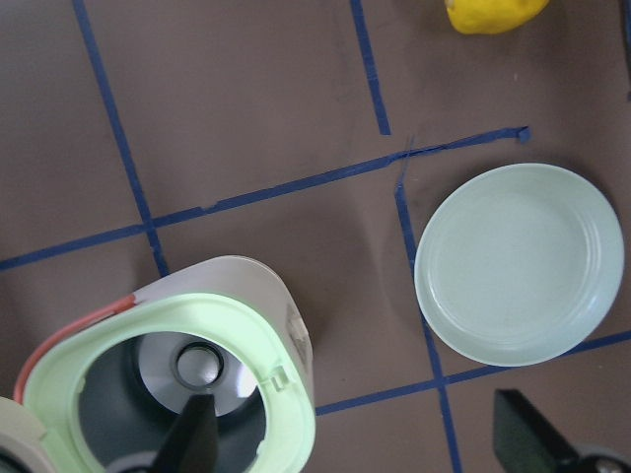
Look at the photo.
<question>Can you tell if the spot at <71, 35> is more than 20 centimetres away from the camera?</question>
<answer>yes</answer>
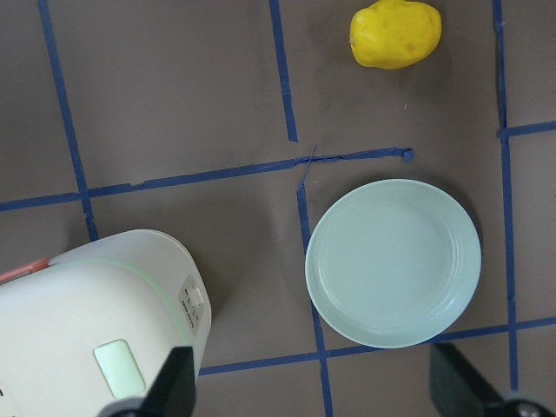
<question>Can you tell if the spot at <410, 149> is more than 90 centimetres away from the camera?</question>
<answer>no</answer>
